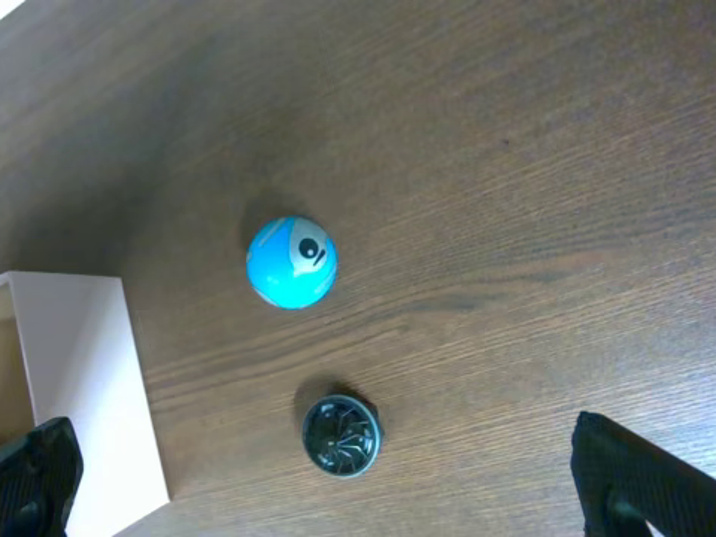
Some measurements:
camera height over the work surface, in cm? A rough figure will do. 33
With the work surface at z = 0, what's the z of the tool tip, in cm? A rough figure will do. 24
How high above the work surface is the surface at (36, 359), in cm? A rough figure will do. 9
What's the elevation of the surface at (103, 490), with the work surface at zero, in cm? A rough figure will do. 6
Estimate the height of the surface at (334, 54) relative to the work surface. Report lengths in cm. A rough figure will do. 0
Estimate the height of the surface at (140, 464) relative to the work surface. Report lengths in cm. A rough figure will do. 2
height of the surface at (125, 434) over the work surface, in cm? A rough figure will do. 3
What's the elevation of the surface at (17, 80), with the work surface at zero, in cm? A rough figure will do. 0
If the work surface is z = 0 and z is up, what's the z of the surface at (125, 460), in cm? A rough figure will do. 3
